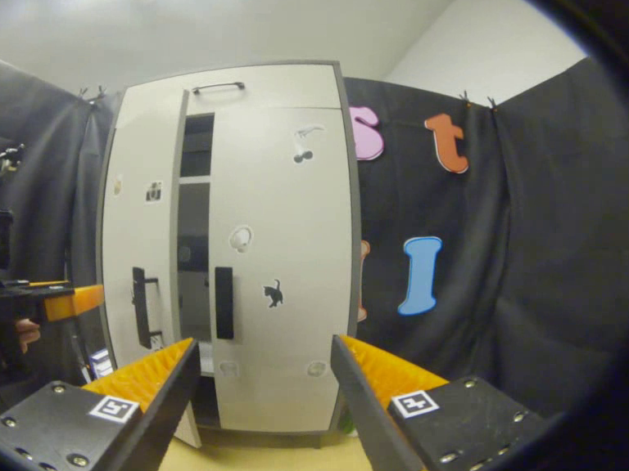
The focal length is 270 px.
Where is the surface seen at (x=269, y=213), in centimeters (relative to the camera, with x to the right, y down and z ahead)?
(-7.9, -4.4, 46.7)

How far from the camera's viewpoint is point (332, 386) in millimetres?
477

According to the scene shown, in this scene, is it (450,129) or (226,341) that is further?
(450,129)

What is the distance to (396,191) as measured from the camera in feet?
3.016

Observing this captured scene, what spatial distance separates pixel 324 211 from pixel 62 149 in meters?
1.161

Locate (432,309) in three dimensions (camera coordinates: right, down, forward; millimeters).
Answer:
(480, 323, 935)

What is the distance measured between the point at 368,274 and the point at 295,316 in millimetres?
493

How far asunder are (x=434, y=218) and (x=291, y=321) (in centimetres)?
72.8

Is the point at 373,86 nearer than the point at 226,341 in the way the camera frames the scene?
No

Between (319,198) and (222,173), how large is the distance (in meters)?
0.189

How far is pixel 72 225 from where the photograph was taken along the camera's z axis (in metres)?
0.764

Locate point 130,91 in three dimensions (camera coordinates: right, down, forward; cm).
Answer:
(-50.2, -48.3, 51.4)

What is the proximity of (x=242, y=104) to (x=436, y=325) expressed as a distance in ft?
3.573

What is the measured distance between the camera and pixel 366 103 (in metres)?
0.923

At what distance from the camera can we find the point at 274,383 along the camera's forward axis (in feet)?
1.512

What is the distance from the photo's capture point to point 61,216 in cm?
71.2

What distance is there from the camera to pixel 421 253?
3.040 ft

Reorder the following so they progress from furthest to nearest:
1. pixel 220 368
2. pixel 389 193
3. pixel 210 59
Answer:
pixel 210 59, pixel 389 193, pixel 220 368

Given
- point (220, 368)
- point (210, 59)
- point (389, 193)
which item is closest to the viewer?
point (220, 368)

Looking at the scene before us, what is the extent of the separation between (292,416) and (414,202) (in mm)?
856

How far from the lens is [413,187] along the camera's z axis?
36.48 inches

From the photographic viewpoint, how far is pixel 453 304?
94.3 centimetres

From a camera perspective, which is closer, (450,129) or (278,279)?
(278,279)
